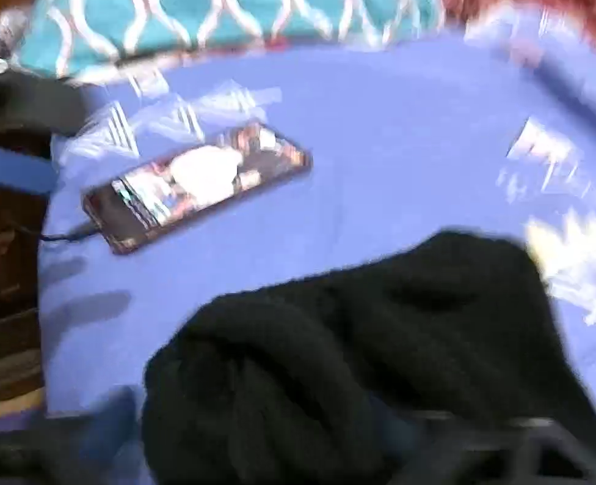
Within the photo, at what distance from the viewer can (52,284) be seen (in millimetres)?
304

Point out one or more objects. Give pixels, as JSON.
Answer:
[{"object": "pants", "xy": [439, 320]}]

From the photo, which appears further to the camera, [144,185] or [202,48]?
[202,48]

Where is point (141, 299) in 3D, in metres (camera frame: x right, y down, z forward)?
(-0.105, 0.038, 0.289)

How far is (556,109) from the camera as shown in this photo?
52.4 cm

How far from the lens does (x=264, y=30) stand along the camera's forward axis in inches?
21.24

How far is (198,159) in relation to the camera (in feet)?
1.313

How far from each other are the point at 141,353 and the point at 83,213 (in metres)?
0.161

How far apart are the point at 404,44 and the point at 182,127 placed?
37.5 centimetres

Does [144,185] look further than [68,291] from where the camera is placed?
Yes

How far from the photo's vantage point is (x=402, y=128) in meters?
0.455

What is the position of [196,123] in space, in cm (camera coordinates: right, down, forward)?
(-10.3, -12.5, 45.1)

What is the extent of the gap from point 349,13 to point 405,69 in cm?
10.9

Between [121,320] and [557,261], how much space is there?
32.8 cm

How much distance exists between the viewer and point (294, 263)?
0.308 metres

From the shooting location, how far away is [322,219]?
13.55 inches

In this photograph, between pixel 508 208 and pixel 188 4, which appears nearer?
pixel 508 208

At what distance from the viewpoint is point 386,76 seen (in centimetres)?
56.4
